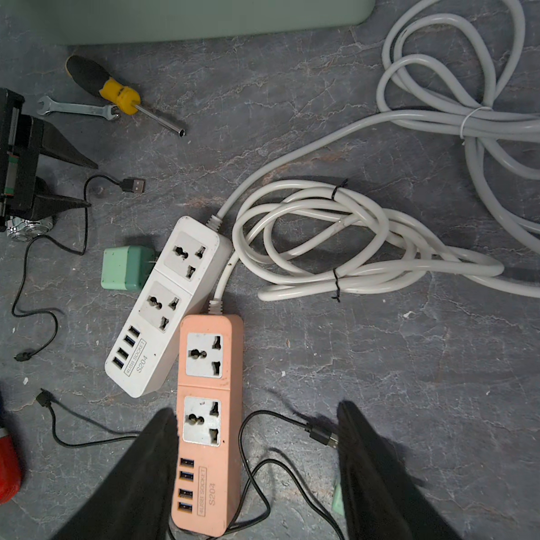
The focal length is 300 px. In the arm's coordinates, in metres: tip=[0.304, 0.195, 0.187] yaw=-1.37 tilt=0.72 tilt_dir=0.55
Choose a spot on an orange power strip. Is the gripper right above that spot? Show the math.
Orange power strip: at (209, 374)
Spot straight below the gripper: (313, 367)
Offset right in the image ≈ -0.083 m
Offset up in the image ≈ -0.005 m
Image right, in the arm's axes = (cos(yaw), sin(yaw)) = (cos(-1.37), sin(-1.37)) = (0.199, -0.980)
Image up, in the arm's axes = (-sin(yaw), cos(yaw)) = (0.980, 0.199)
Move = offset right · image right + offset up · image up = -0.083 · (0.199, -0.980) + (-0.005) · (0.980, 0.199) = (-0.021, 0.080) m
Goal = tip + move = (0.304, 0.195) + (-0.021, 0.080) = (0.283, 0.275) m
Distance to move = √((-0.021)² + 0.080²) = 0.083 m
Lined up (within 0.02 m)? 0.083 ≥ 0.02, so no
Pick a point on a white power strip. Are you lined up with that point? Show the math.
White power strip: at (165, 299)
Spot straight below the gripper: (313, 367)
Offset right in the image ≈ -0.128 m
Offset up in the image ≈ 0.055 m
Image right, in the arm's axes = (cos(yaw), sin(yaw)) = (cos(-1.37), sin(-1.37)) = (0.199, -0.980)
Image up, in the arm's axes = (-sin(yaw), cos(yaw)) = (0.980, 0.199)
Move = offset right · image right + offset up · image up = -0.128 · (0.199, -0.980) + 0.055 · (0.980, 0.199) = (0.028, 0.136) m
Goal = tip + move = (0.304, 0.195) + (0.028, 0.136) = (0.332, 0.331) m
Distance to move = √(0.028² + 0.136²) = 0.139 m
Lined up (within 0.02 m)? 0.139 ≥ 0.02, so no
